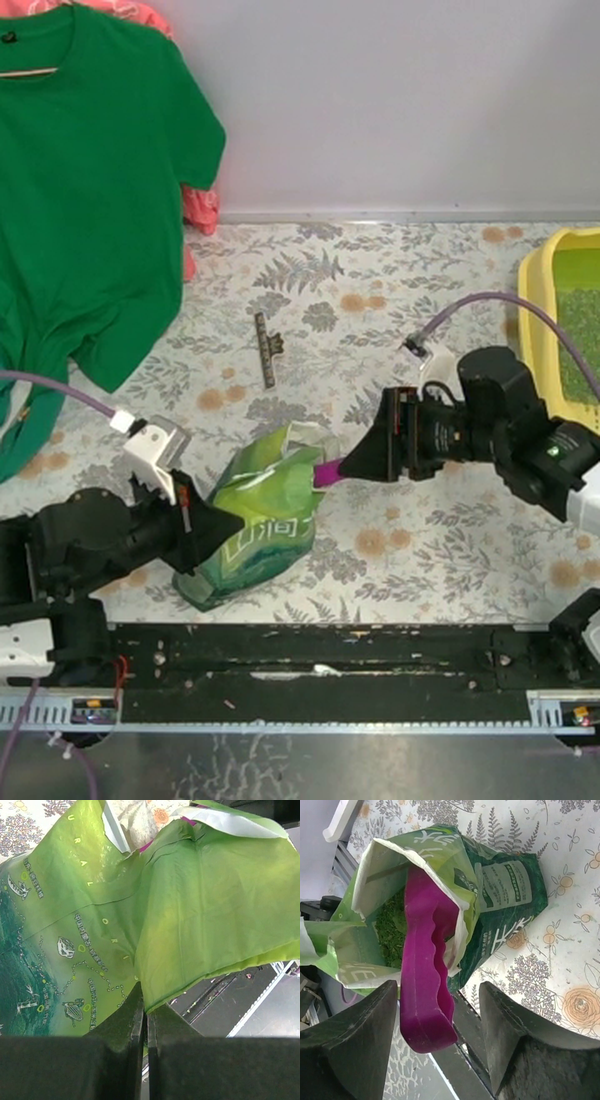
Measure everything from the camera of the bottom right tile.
How far is the purple scoop located at <425, 962> from where the fingertips are in mm?
Around 21 millimeters

